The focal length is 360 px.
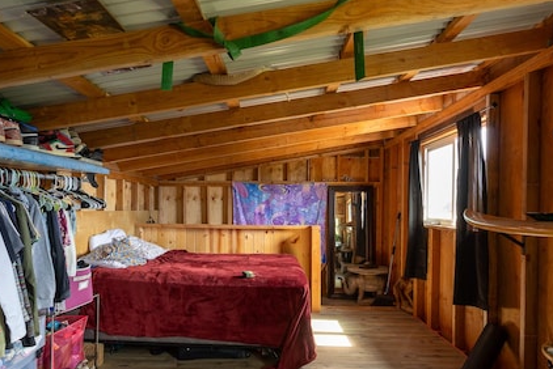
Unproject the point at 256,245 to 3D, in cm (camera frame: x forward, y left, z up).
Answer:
(510, 29, -88)

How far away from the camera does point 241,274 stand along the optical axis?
322 centimetres

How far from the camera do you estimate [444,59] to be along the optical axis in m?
2.52

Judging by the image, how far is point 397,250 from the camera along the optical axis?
5.21 m

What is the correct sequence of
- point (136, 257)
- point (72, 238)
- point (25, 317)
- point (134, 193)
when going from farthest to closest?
point (134, 193) → point (136, 257) → point (72, 238) → point (25, 317)

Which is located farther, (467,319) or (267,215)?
(267,215)

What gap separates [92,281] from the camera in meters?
2.95

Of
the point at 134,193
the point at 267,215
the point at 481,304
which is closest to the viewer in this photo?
the point at 481,304

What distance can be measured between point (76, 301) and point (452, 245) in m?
3.51

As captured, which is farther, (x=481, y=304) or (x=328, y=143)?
(x=328, y=143)

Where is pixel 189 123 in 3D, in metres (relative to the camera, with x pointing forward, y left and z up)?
(3.37, 0.80, 0.55)

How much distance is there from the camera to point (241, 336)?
2.91 m

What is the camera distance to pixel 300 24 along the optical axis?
172 cm

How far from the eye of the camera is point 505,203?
2910 mm

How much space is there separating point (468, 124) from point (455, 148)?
581 millimetres

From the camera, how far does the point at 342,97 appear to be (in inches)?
133

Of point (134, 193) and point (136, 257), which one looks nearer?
point (136, 257)

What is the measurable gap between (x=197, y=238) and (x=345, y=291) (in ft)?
8.08

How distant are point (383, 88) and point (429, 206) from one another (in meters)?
1.84

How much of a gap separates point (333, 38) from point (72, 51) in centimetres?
145

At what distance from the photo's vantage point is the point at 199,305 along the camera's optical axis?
296 cm

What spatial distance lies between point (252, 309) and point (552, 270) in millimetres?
2166

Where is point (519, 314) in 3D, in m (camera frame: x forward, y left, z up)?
(2.62, -1.80, -0.97)
